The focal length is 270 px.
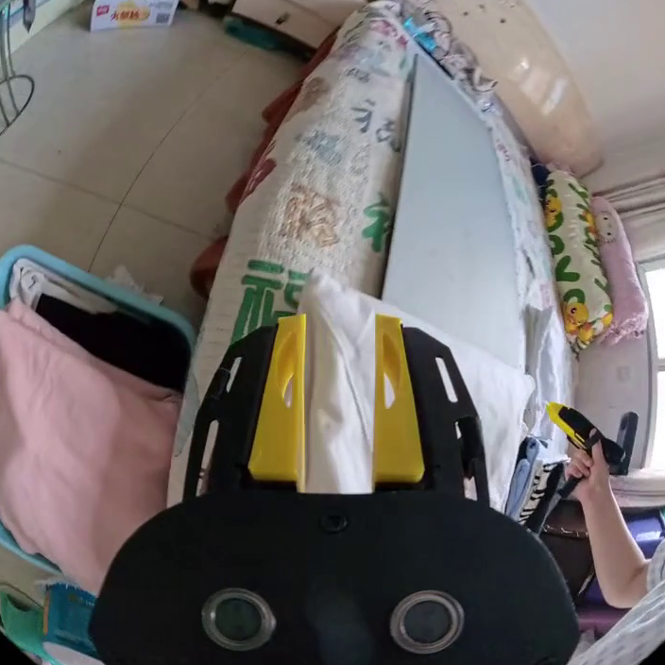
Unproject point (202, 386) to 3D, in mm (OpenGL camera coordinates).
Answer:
(-142, -61, -268)

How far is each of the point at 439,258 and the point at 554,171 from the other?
1888mm

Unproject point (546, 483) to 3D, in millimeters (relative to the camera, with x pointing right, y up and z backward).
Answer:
(621, -459, -555)

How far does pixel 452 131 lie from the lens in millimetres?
623

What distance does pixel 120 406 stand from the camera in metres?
0.27

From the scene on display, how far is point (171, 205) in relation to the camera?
67.9 cm

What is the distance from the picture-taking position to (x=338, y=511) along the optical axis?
0.05m

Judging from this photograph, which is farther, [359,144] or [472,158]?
[472,158]

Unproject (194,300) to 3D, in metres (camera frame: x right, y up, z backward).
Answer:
(-0.403, 0.087, -0.710)

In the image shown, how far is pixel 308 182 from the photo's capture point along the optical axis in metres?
0.34

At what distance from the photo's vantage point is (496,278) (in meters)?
0.60

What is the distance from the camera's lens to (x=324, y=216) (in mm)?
346

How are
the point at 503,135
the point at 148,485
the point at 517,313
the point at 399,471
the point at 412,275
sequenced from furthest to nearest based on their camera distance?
the point at 503,135 > the point at 517,313 > the point at 412,275 > the point at 148,485 > the point at 399,471

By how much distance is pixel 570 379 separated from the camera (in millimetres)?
1262

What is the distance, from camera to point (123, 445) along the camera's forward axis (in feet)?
0.85

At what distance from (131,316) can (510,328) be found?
0.86m

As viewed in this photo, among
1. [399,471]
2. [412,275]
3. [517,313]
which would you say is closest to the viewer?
[399,471]

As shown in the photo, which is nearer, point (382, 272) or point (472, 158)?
point (382, 272)

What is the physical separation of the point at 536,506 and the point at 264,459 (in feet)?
3.06

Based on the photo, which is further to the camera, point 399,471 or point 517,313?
point 517,313

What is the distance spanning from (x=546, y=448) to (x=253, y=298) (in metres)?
0.97

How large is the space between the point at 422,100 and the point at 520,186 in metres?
0.86

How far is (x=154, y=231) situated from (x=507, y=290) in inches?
41.07
